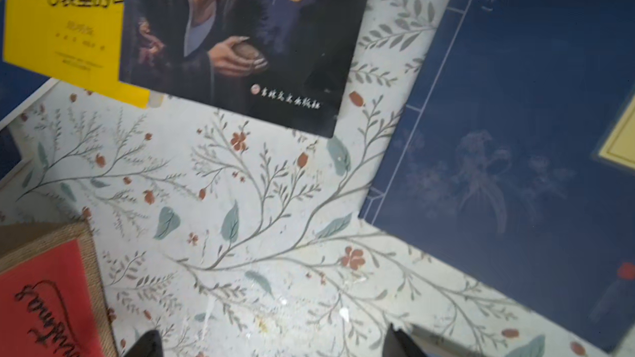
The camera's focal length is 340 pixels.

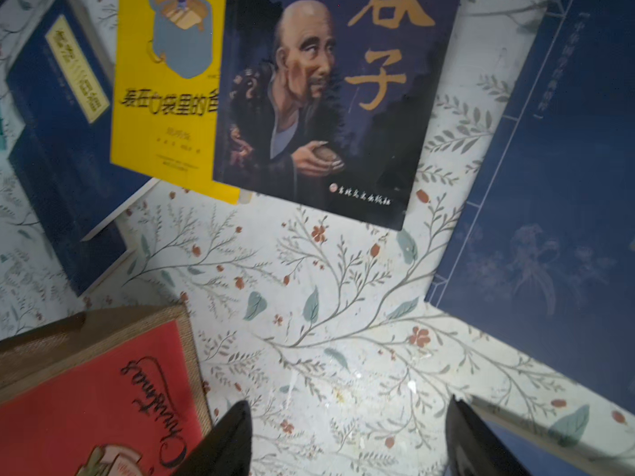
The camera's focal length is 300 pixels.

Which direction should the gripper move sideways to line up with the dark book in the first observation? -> right
